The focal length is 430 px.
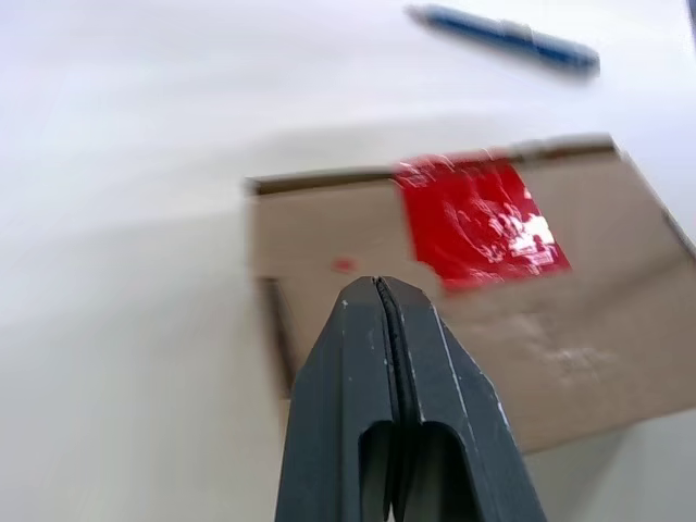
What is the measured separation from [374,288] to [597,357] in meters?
0.079

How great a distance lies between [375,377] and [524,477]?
2.3cm

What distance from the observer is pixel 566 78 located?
11.75 inches

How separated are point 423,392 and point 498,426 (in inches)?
0.43

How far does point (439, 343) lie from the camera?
0.220ft

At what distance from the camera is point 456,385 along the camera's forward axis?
61 millimetres

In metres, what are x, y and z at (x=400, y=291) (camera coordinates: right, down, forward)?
(0.010, 0.005, 0.080)

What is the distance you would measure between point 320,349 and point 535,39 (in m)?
0.340

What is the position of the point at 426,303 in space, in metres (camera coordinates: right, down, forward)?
(0.014, 0.007, 0.075)

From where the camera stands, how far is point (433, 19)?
0.320 m

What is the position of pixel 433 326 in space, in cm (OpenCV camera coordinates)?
(1.4, 1.0, 7.0)

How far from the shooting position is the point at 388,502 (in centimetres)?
6.3

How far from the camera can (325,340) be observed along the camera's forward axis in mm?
68

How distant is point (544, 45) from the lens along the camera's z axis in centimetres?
31.3

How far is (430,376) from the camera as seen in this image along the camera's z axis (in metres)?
0.062

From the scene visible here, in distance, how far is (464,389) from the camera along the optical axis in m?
0.061
